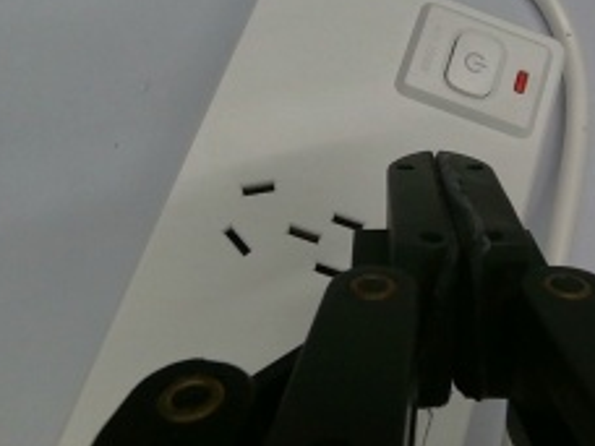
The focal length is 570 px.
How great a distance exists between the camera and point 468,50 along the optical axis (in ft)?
0.472

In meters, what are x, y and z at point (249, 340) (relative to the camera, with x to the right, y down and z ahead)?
(-0.010, 0.027, 0.135)

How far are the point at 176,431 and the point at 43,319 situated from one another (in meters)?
0.116

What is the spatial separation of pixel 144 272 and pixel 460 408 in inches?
3.14

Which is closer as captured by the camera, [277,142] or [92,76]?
[277,142]

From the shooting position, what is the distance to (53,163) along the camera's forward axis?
0.556 feet

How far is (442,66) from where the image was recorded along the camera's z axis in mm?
144

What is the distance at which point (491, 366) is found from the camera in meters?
0.077

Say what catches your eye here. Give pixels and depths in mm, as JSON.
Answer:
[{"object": "red lamp", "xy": [523, 84], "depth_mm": 143}, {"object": "white power strip", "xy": [301, 144], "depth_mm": 143}]

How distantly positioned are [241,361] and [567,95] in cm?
12.3

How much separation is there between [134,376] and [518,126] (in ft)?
0.362

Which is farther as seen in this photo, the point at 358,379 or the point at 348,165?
the point at 348,165

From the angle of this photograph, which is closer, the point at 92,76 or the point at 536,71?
the point at 536,71

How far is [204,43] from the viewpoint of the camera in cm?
17.5

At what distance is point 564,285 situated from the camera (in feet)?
0.232

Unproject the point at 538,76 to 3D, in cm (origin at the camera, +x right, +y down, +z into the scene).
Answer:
(6.5, -4.0, 14.3)

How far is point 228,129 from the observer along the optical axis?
144mm

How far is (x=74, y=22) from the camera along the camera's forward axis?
17.7cm
